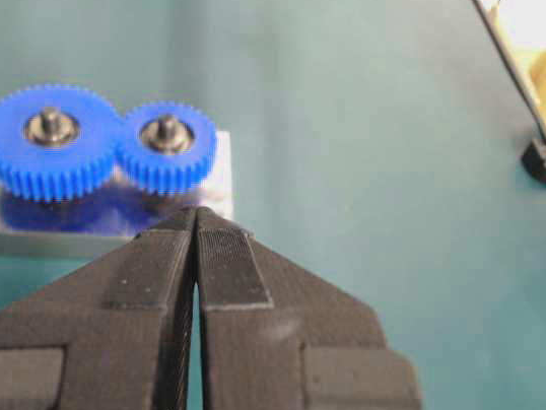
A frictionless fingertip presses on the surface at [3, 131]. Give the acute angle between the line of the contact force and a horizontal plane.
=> 89°.
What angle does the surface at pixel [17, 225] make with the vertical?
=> 89°.
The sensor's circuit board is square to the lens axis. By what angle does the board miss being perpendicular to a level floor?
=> 48°.
